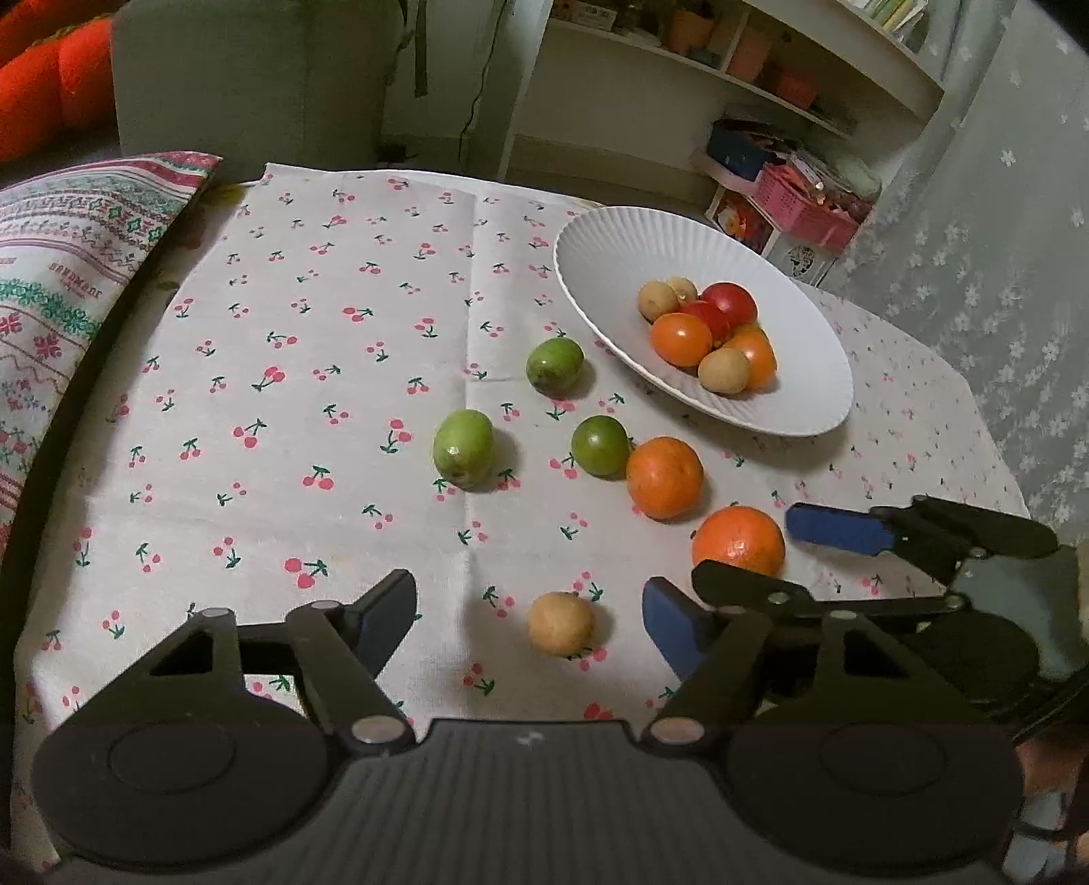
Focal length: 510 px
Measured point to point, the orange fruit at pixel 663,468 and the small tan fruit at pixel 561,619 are 8.3 centimetres apart.
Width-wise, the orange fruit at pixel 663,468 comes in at 3.6 centimetres.
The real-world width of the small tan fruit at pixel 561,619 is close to 2.4 centimetres.
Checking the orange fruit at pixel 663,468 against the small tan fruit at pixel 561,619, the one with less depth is the small tan fruit.
